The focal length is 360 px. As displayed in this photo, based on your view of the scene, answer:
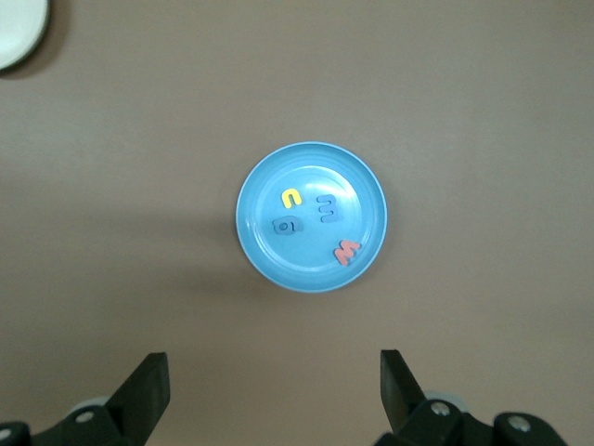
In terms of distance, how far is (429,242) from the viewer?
0.488 metres

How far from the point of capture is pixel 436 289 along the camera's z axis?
49.4cm

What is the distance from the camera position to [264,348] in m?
0.517

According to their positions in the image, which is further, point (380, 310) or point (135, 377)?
point (380, 310)

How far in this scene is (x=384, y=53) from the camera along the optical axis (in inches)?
18.31

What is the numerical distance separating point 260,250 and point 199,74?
0.822ft

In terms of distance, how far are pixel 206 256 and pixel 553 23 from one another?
0.545 meters

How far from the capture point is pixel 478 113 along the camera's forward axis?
46.7 cm

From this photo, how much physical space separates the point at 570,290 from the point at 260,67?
516 millimetres

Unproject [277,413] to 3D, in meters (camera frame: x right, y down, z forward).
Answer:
(-0.031, 0.279, 0.526)

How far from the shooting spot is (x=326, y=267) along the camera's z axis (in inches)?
19.36

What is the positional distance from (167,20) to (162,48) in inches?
1.44

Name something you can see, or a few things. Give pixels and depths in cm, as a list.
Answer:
- blue plate (287, 262): 49.5 cm

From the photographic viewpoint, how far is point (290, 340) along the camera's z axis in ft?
1.684

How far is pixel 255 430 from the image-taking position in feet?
1.743

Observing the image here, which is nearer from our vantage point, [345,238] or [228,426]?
[345,238]

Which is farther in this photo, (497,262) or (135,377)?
(497,262)

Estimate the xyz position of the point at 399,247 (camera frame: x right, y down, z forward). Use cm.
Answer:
(13.7, 3.1, 49.1)
